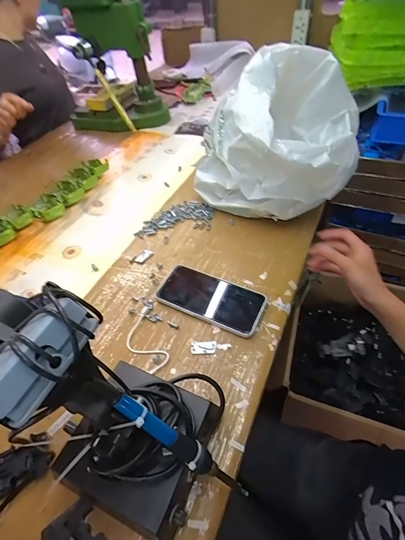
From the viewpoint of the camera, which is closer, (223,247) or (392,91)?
(223,247)

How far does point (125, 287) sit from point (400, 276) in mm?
908

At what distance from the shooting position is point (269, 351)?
40.8 cm

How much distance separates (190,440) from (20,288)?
414 mm

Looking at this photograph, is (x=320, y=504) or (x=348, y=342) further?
(x=348, y=342)

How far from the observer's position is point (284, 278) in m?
0.495

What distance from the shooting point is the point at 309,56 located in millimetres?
554

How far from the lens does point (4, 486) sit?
0.313 m

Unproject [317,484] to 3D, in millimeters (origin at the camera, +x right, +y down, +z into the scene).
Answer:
(181, 338, 459)

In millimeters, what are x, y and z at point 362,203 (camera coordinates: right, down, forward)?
(470, -196, 858)

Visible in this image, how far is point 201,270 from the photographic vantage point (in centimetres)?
51.2

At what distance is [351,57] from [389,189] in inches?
16.28

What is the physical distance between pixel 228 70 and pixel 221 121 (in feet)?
2.206

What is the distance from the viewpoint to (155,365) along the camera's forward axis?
15.92 inches

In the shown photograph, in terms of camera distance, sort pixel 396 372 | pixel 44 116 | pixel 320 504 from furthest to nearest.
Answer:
pixel 44 116 → pixel 396 372 → pixel 320 504

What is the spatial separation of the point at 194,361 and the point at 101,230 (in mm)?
353

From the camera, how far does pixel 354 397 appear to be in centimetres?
79.3

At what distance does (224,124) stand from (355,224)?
0.629 metres

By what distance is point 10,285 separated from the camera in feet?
1.708

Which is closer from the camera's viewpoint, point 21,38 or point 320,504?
point 320,504

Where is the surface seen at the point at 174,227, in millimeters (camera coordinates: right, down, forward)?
(-56, -87, 589)

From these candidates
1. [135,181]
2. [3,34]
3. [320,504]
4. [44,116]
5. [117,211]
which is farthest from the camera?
[44,116]

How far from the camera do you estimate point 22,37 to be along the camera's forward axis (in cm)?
94.4
